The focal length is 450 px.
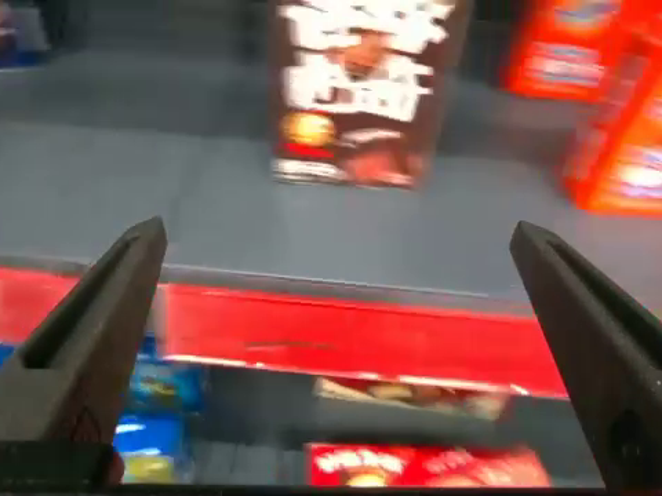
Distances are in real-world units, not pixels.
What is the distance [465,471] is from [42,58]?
0.599 m

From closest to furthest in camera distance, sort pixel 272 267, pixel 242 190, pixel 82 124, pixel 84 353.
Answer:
pixel 84 353 → pixel 272 267 → pixel 242 190 → pixel 82 124

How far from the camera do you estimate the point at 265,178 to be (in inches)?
11.54

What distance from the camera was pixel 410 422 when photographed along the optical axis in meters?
0.635

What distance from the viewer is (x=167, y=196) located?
270mm

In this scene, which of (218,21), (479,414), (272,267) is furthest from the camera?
(479,414)

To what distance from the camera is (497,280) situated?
23.7cm

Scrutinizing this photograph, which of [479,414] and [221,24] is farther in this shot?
[479,414]

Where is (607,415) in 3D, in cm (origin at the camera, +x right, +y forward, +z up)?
(5.2, 8.6, -3.1)

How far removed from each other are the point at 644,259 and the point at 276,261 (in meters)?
0.208

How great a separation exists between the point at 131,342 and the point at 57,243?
17.2cm

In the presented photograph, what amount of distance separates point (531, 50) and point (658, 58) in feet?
0.611

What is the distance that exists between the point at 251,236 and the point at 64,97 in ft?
0.799

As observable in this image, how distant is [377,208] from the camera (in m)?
0.277

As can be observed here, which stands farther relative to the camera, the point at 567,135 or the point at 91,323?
the point at 567,135

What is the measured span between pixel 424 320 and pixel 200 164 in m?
0.180

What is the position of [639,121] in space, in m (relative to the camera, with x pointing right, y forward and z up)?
(0.168, 0.251, 0.069)

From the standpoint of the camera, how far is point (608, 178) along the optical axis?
0.275m

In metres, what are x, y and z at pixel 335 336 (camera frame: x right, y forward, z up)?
(0.002, 0.227, -0.045)

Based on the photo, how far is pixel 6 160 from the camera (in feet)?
0.936

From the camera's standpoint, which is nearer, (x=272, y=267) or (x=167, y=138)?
(x=272, y=267)

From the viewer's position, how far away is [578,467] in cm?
60.9

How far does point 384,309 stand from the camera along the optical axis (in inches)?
8.75
